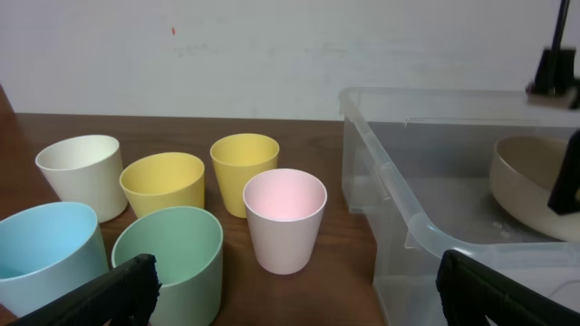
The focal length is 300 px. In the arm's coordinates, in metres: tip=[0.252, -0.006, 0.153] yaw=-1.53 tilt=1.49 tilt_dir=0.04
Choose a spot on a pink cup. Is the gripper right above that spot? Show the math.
Pink cup: at (285, 191)
Going straight down, the gripper lands: below the image
Gap right in the image ≈ -0.002 m
Gap up in the image ≈ 0.181 m
Image right, in the arm's axes = (cos(yaw), sin(yaw)) = (cos(-1.53), sin(-1.53)) = (0.041, -0.999)
Image up, in the arm's axes = (-sin(yaw), cos(yaw)) = (0.999, 0.041)
Move = gap right × image right + gap up × image up = -0.002 × (0.041, -0.999) + 0.181 × (0.999, 0.041) = (0.181, 0.009) m
New position = tip + move = (0.252, -0.006) + (0.181, 0.009) = (0.433, 0.003) m
Distance to move = √(0.181² + 0.009²) = 0.181 m
Lined up (within 0.02 m)? 0.181 ≥ 0.02, so no
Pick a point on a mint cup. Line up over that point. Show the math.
Mint cup: at (178, 234)
Going straight down, the gripper lands: below the image
Gap right in the image ≈ -0.091 m
Gap up in the image ≈ 0.121 m
Image right, in the arm's axes = (cos(yaw), sin(yaw)) = (cos(-1.53), sin(-1.53)) = (0.041, -0.999)
Image up, in the arm's axes = (-sin(yaw), cos(yaw)) = (0.999, 0.041)
Move = gap right × image right + gap up × image up = -0.091 × (0.041, -0.999) + 0.121 × (0.999, 0.041) = (0.117, 0.096) m
New position = tip + move = (0.252, -0.006) + (0.117, 0.096) = (0.369, 0.090) m
Distance to move = √(0.117² + 0.096²) = 0.151 m
Already lined up (within 0.02 m)? 0.151 ≥ 0.02, so no
